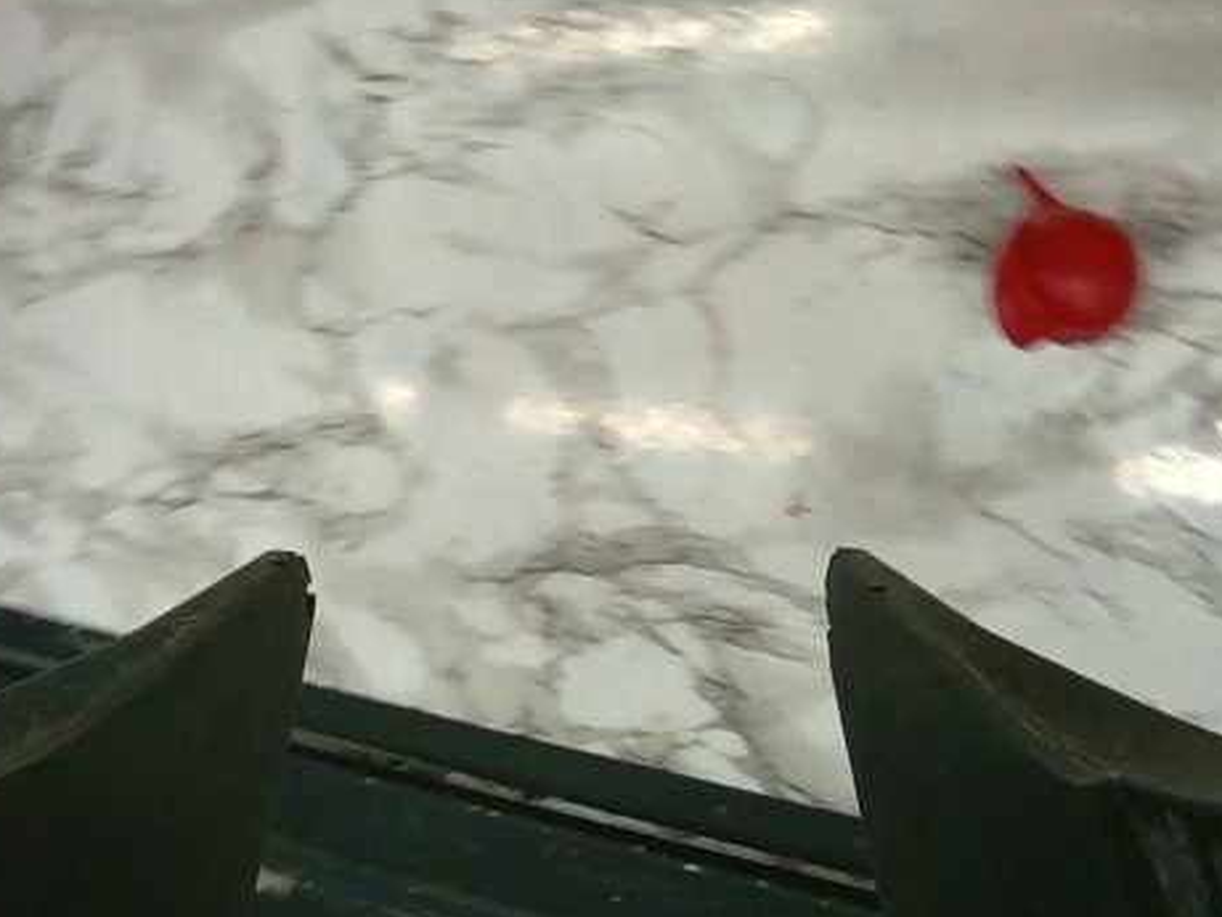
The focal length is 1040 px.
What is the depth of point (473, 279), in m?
0.351
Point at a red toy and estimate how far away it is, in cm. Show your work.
Pixel: (1064, 276)
Opposite edges: (996, 252), (1141, 286)
Apparent span = √((1141 − 996)² + (286 − 252)²) = 149 px
Physical span ≈ 3.4 cm
Depth = focal length × physical span ÷ apparent span = 1040 × 3.4 ÷ 149 = 23.7 cm
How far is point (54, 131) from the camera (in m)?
0.396
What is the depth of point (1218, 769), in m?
0.072
